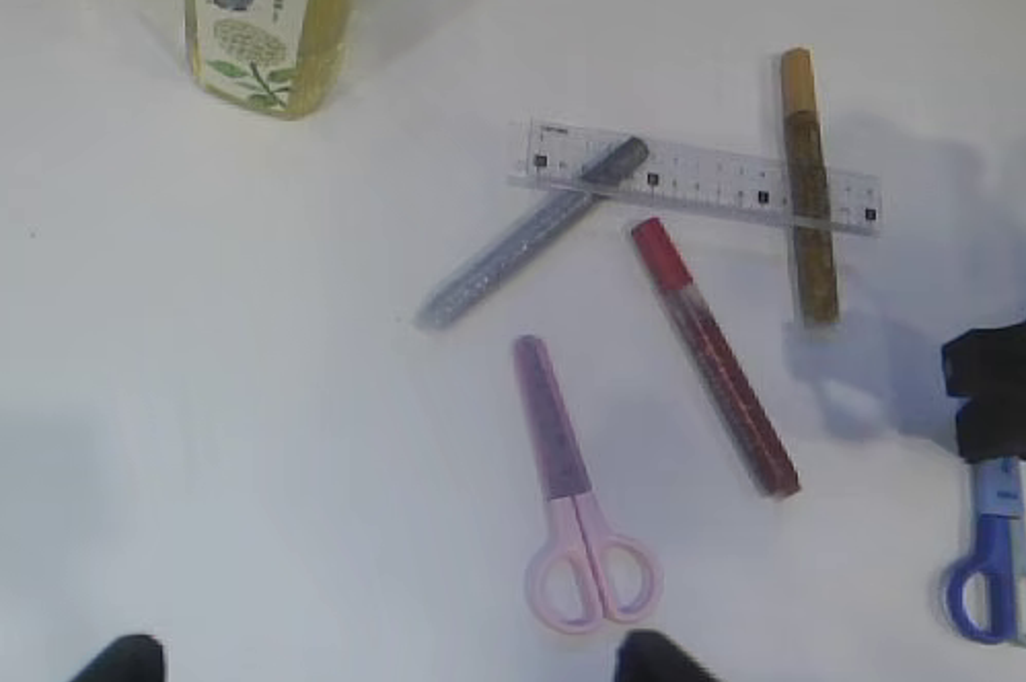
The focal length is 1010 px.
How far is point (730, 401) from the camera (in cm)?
42.1
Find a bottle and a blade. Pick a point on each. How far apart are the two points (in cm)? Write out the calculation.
Bottle: pixel (268, 38), depth ≈ 37.2 cm
Blade: pixel (560, 459), depth ≈ 40.8 cm
Offset in the image plane ≈ 19.3 cm
Depth offset = 40.8 - 37.2 = 3.6 cm
Distance = √(offset in the image plane² + depth offset²) = √(19.3² + 3.6²) = 19.6 cm
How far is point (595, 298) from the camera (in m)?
0.43
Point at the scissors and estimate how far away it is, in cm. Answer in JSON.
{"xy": [582, 541], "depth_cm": 40.5}
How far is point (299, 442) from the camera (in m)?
0.40
